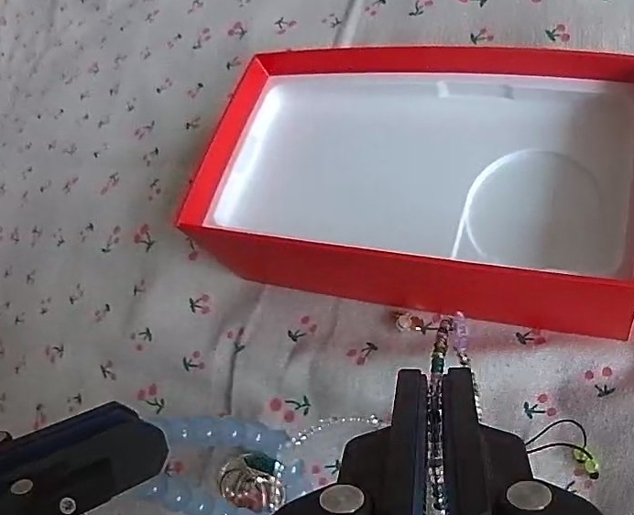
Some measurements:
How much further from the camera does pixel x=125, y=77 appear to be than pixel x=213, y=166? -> 158 mm
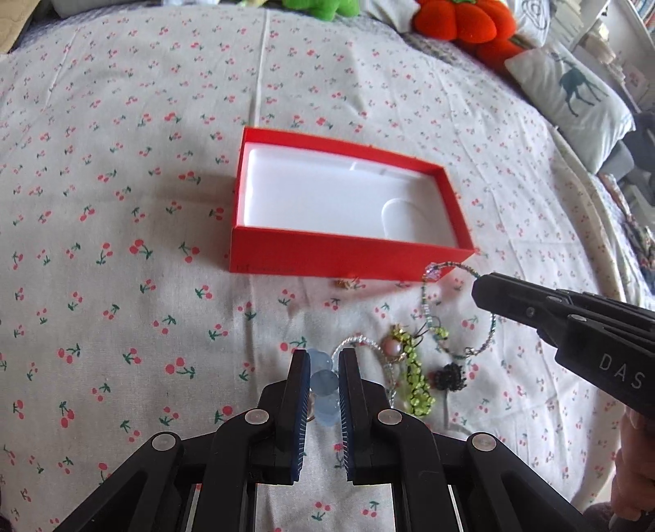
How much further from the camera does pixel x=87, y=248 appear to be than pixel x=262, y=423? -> 95 mm
